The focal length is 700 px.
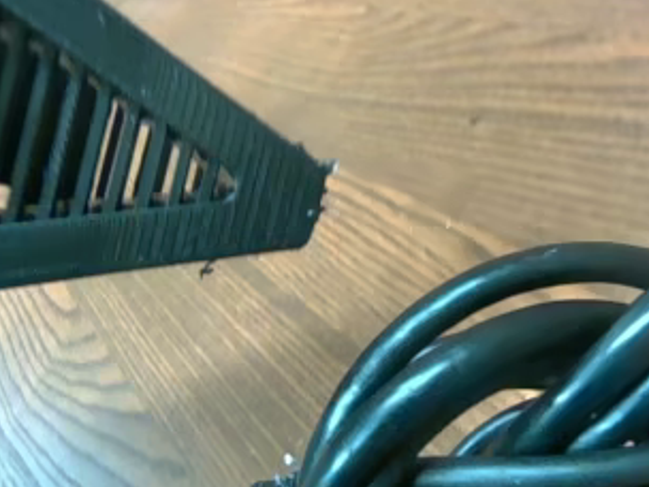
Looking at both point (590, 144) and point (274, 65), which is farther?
point (274, 65)

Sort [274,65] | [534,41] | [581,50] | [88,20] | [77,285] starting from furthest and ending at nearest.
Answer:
[274,65] > [77,285] > [534,41] > [581,50] > [88,20]

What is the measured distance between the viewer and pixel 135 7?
79.7 cm

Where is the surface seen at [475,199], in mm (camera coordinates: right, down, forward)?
(68, -20, 314)

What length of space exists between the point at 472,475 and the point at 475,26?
1.193 ft

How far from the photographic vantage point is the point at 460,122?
0.353 meters

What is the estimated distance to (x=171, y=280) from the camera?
412 millimetres

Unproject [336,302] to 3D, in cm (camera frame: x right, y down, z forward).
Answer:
(0.6, 2.7, 32.2)

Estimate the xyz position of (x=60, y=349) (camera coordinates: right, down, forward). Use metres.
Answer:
(-0.164, 0.066, 0.432)

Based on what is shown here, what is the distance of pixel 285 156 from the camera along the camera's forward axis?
0.395 ft

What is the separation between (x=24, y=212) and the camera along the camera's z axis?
0.361ft

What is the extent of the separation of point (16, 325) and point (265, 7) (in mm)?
321

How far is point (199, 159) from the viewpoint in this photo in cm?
11.8

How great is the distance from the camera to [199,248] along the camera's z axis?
0.118 meters

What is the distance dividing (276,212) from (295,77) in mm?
373

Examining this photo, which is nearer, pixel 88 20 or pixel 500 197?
pixel 88 20

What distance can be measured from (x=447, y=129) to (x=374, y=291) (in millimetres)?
100

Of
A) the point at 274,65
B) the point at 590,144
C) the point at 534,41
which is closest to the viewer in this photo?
the point at 590,144

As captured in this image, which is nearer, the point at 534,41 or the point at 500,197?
the point at 500,197

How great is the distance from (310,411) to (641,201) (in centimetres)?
15.7

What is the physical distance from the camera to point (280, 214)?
0.122 m

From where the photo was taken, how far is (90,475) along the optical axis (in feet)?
1.125

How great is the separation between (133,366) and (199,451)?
0.282 ft
